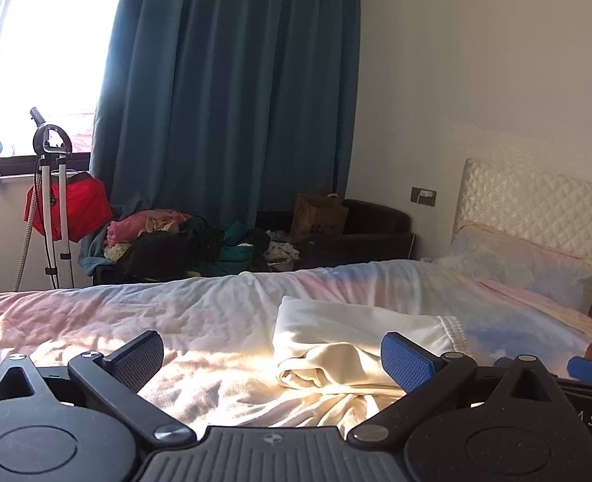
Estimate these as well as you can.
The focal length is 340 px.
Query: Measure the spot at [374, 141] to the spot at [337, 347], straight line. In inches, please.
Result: about 73.2 in
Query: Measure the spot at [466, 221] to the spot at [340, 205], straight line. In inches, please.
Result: about 31.1 in
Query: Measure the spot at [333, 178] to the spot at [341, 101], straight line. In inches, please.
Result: about 21.6 in
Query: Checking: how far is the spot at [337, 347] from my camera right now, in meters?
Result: about 0.521 m
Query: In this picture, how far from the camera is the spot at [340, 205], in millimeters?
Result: about 2030 mm
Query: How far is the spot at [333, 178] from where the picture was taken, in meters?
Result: about 2.358 m
